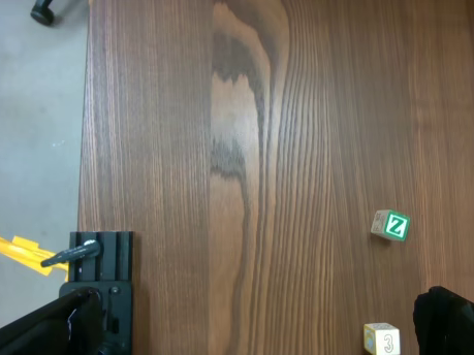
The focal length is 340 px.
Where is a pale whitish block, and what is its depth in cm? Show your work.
Location: (381, 333)
Endpoints: (365, 340), (399, 340)
Apparent size = 399 - 365 = 34 px
Actual size ≈ 3.8 cm
Distance = focal length * actual size / apparent size = 340 * 3.8 / 34 = 38.0 cm
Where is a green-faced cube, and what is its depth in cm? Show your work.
Location: (390, 225)
Endpoints: (386, 237), (395, 212)
Apparent size = sqrt((395 - 386)^2 + (237 - 212)^2) = 27 px
Actual size ≈ 3.2 cm
Distance = focal length * actual size / apparent size = 340 * 3.2 / 27 = 40.3 cm
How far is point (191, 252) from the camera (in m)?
0.384
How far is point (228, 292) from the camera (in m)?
0.386
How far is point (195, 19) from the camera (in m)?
0.418
